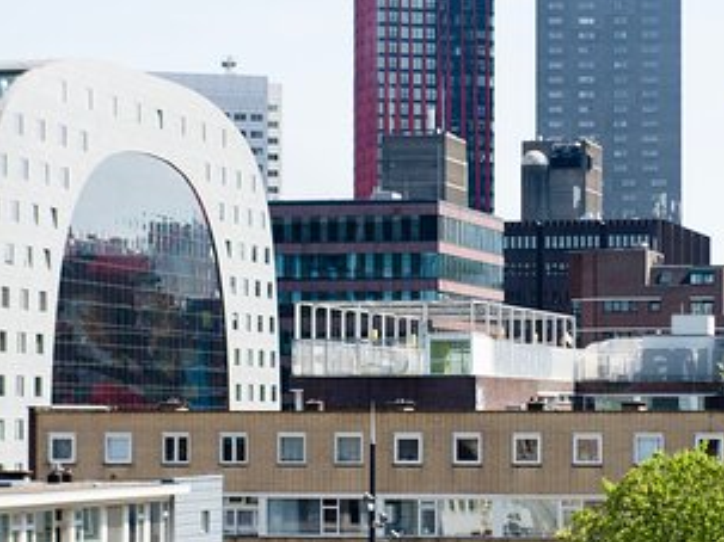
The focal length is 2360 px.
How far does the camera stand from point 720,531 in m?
60.0

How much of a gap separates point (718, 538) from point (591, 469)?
19.4 m

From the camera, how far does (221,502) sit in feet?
252

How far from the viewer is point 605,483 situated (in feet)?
208

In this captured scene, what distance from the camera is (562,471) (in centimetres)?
7940

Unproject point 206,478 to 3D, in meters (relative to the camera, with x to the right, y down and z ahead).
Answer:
(-4.94, 6.64, 75.78)

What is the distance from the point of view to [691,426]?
78424 mm

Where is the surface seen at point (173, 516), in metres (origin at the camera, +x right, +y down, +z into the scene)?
(-5.71, 7.47, 72.13)

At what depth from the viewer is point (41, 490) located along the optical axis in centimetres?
6149

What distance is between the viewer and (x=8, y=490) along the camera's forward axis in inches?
2371

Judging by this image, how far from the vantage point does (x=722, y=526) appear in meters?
60.0

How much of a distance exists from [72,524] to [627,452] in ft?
73.1

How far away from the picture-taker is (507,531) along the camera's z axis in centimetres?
7963

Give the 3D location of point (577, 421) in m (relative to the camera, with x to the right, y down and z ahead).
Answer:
(7.25, 5.09, 79.38)
